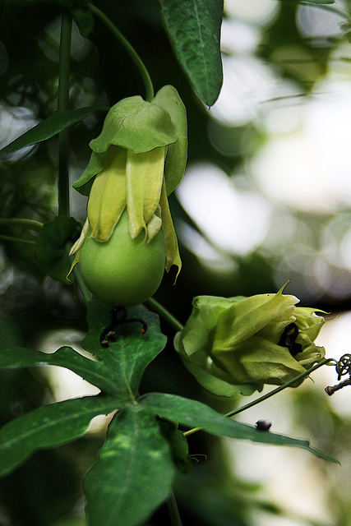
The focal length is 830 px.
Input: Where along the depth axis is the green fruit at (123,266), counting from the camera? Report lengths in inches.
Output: Approx. 12 inches.
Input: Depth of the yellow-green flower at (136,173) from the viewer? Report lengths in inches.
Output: Approx. 12 inches.
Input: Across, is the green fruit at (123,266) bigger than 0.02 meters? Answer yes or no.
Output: Yes.
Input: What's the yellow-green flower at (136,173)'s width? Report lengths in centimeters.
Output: Approx. 3 centimeters.
